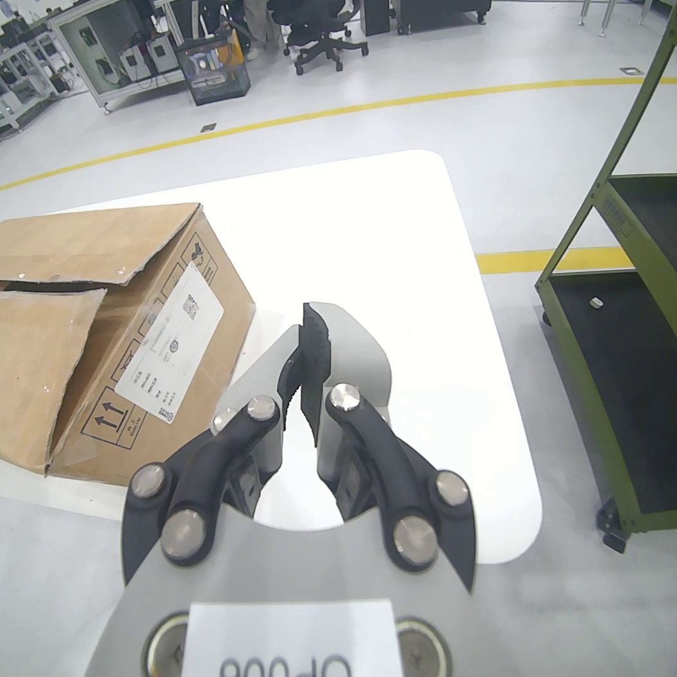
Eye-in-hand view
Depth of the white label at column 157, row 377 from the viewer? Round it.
about 0.26 m
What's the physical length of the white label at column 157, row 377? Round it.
about 0.13 m
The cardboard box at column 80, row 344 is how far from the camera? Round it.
about 0.21 m
